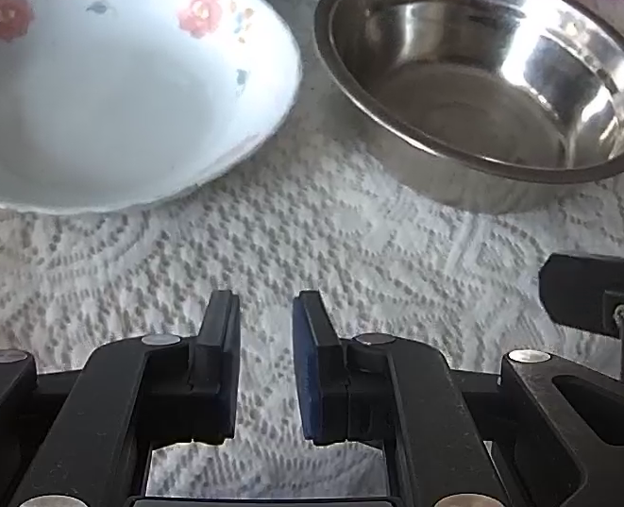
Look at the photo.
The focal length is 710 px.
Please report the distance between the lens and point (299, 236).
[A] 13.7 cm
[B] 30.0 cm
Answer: B
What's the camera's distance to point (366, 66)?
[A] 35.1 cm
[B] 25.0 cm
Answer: A
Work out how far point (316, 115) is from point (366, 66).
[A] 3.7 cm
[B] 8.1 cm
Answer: A
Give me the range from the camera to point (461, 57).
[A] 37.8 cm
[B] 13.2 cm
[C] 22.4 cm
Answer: A
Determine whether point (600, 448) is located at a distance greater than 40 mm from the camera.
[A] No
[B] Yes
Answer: B
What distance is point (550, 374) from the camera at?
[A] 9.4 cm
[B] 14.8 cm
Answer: A
